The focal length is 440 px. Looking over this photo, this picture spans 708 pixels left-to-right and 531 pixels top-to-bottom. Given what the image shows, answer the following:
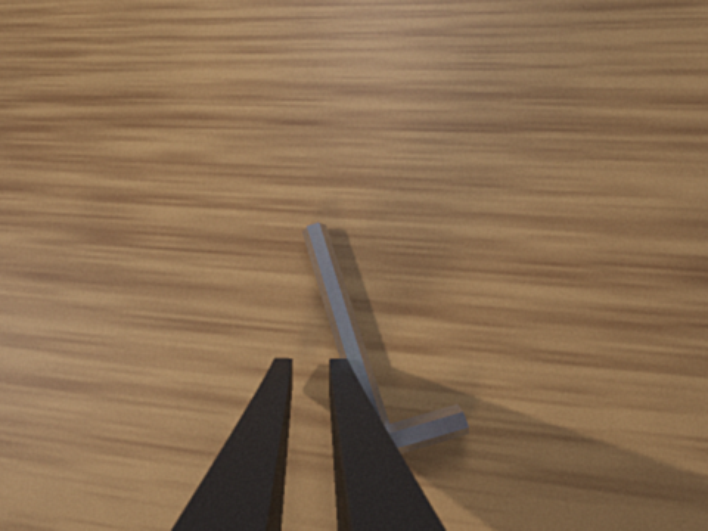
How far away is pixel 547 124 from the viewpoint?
6.90 inches

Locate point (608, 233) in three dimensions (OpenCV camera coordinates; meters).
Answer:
(0.087, -0.011, 0.162)

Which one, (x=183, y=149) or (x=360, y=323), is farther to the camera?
(x=183, y=149)

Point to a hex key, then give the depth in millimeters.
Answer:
(356, 351), 143 millimeters

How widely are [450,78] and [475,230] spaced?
6.6 cm

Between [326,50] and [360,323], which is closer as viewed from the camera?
[360,323]

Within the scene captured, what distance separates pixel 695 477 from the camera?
0.14 metres

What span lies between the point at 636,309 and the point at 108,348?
182 mm

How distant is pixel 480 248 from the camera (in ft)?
0.53

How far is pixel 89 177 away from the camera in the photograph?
174mm

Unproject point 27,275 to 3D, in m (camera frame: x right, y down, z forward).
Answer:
(-0.130, 0.004, 0.162)

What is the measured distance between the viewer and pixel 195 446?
14.3 centimetres

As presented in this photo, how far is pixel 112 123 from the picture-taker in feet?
0.59

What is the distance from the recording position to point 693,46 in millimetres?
183

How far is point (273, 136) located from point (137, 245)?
70 millimetres

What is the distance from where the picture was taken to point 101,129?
0.592ft

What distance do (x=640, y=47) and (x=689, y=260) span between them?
87 mm
